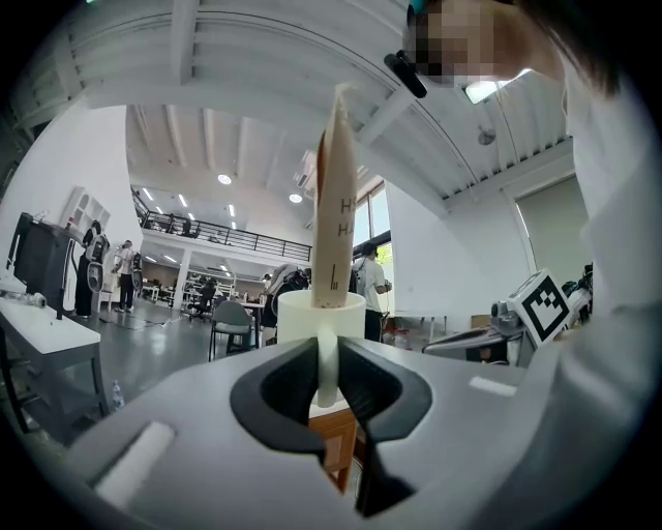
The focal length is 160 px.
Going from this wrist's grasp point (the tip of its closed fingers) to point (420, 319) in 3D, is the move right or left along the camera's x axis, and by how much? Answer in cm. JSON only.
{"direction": "right", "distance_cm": 147.8}

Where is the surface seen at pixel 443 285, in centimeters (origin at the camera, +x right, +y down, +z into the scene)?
(199.8, 39.2, 235.4)

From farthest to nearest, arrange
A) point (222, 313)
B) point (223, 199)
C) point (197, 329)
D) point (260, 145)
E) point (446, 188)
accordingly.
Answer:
point (223, 199)
point (260, 145)
point (197, 329)
point (446, 188)
point (222, 313)

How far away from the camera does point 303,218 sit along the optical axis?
8.275 m

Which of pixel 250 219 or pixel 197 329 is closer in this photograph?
pixel 197 329

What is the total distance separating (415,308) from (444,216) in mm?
1840

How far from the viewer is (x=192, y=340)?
206.5 cm

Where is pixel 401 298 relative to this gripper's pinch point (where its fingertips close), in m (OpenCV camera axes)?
(1.515, 0.694, 2.919)

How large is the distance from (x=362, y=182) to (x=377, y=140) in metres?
3.833

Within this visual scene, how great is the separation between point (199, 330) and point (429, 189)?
5336 millimetres

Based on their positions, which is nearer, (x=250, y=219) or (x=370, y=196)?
(x=370, y=196)

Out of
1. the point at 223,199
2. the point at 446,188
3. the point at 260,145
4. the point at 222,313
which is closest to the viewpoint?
the point at 222,313

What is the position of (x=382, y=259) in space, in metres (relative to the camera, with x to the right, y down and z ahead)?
(1.496, -0.098, 4.222)

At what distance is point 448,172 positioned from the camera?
5.972ft

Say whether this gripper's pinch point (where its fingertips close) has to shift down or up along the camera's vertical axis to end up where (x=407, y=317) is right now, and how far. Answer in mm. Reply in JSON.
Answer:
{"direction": "down", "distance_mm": 898}

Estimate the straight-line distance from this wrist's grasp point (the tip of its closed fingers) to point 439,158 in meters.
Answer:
2.607

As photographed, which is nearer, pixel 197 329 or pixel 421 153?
pixel 421 153

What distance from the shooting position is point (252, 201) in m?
7.000

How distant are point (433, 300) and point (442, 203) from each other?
1.752m

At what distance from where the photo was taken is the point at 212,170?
5866mm

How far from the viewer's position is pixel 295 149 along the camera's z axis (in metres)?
5.075

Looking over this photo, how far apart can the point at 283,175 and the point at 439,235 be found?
21.362 ft

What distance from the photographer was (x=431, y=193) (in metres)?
2.136

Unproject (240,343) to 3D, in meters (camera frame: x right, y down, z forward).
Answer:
(-1.519, 1.390, 2.314)

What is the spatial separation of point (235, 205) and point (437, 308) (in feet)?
27.504

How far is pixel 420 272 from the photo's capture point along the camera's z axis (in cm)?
278.0

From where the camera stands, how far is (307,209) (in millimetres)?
8289
